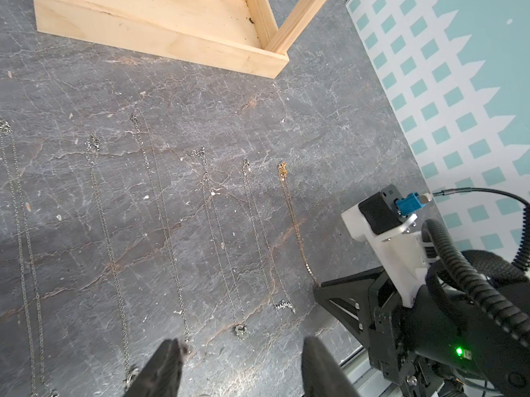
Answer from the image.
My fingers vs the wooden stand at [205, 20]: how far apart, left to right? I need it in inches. left 1.7in
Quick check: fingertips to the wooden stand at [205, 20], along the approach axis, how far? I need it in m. 0.382m
